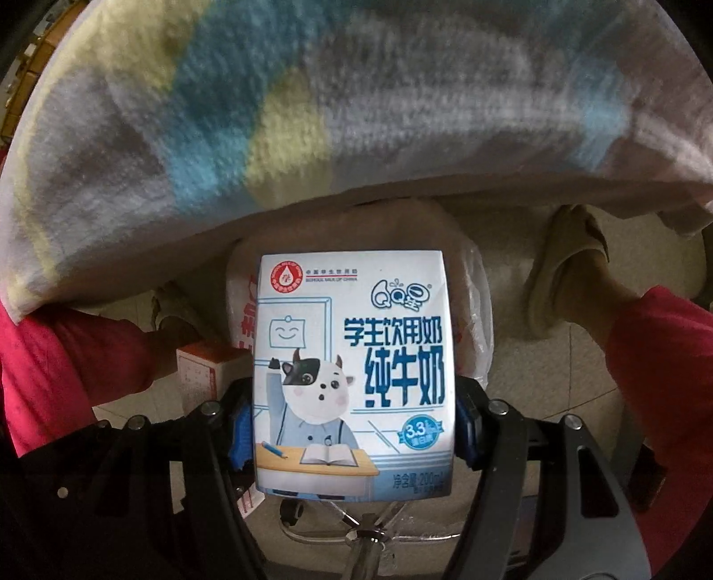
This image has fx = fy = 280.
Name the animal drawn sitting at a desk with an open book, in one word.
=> cow
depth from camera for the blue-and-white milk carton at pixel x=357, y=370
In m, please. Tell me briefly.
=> 0.079 m.
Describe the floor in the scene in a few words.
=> light-coloured tiled floor
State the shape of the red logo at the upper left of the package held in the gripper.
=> round, like a circle
